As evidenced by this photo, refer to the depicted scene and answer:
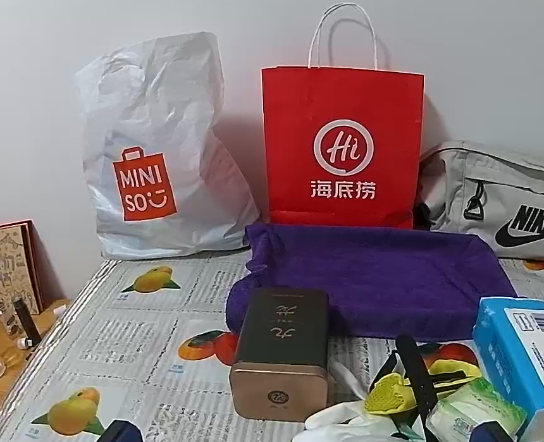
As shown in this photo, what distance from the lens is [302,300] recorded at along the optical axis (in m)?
0.370

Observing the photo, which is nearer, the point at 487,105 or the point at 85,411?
the point at 85,411

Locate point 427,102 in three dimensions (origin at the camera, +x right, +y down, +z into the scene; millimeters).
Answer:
(265, -222, 632)

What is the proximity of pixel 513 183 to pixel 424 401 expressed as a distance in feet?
1.462

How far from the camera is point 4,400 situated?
0.329 m

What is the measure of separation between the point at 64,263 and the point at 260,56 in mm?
608

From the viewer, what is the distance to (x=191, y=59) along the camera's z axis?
0.468 metres

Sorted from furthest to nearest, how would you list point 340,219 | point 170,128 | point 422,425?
point 340,219 → point 170,128 → point 422,425

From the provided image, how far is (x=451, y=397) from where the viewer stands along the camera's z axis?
23.0 cm

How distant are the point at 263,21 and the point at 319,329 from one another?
1.716 feet

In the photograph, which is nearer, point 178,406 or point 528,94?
point 178,406

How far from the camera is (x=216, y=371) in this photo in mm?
369

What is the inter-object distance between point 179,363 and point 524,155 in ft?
2.030

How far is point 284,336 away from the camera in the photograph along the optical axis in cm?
32.4

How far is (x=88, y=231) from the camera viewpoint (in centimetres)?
77.3

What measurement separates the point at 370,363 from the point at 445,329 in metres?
0.097

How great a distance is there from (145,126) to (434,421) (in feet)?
1.516

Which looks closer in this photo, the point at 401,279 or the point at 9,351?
the point at 401,279

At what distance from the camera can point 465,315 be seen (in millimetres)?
383

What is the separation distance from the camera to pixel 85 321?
45.5cm

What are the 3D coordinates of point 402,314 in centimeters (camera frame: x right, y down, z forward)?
(13.9, 9.7, 38.8)

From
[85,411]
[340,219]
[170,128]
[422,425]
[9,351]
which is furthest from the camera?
[9,351]

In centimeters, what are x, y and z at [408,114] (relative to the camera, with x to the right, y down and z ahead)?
(18.9, -16.0, 52.3)
